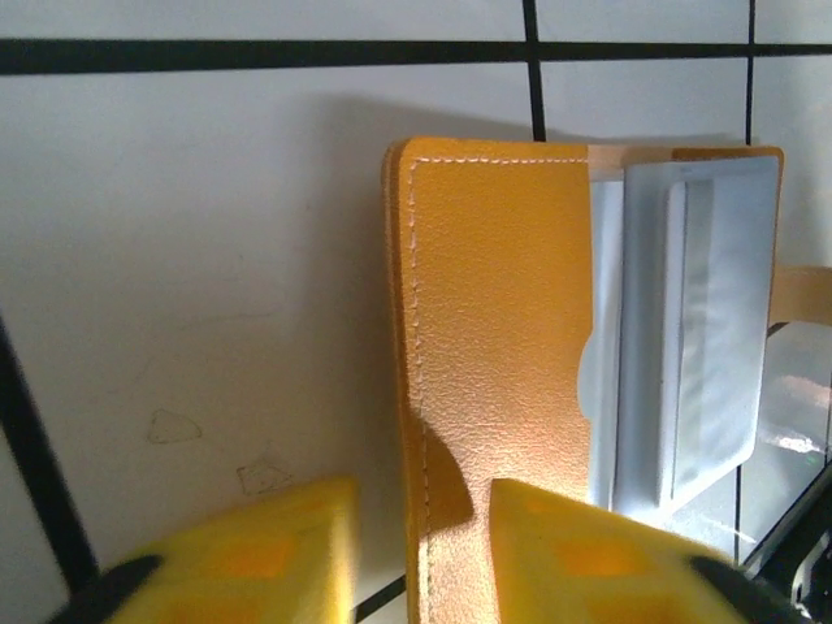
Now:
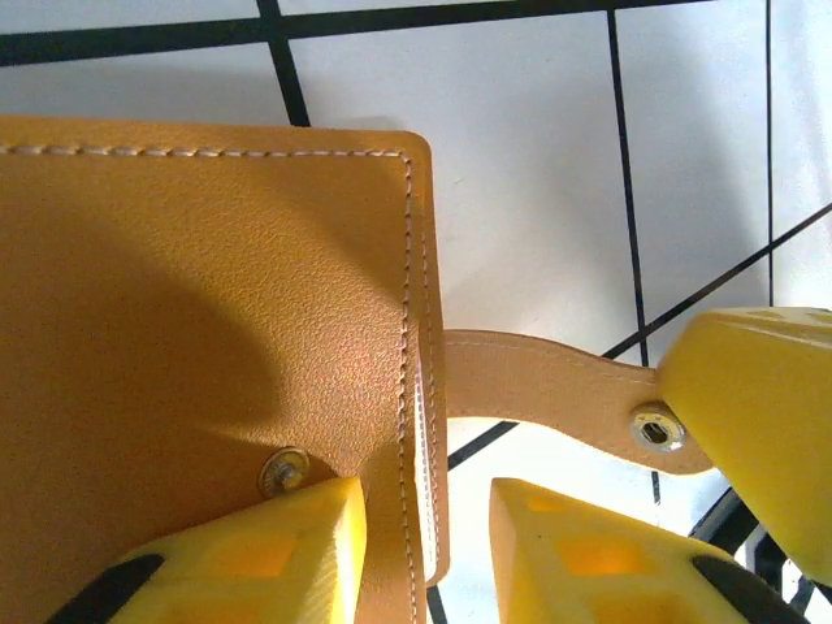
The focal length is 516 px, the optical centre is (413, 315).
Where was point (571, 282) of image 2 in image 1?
hidden
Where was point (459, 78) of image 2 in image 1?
[644, 107]
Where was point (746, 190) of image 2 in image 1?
[827, 228]
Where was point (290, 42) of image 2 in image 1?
[541, 63]
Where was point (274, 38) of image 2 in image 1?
[532, 59]
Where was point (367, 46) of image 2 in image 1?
[588, 72]
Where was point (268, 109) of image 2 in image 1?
[520, 119]
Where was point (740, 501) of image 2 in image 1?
[799, 521]
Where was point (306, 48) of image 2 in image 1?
[550, 70]
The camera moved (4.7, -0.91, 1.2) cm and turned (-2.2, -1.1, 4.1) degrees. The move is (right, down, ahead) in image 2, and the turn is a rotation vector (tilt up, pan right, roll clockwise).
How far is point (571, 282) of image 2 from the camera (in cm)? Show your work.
Match in image 1: hidden, so can't triangulate
Estimated depth ≈ 14.7 cm
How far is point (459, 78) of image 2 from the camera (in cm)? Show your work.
Match in image 1: (644, 107)
Lens distortion: small
With the camera's turn undone = (644, 107) rotated by (2.2, 1.1, -4.1) degrees = (643, 65)
Shift in x = 643 − 459 = 184 px
Pixels from centre = 643 − 413 = 230 px
Depth = (focal length × move right − pixels from centre × move ahead) ÷ shift = (516 × 4.7 − 230 × 1.2) ÷ 184 = (2425.2 − 276) ÷ 184 = 2149.2 ÷ 184 = 11.7 cm
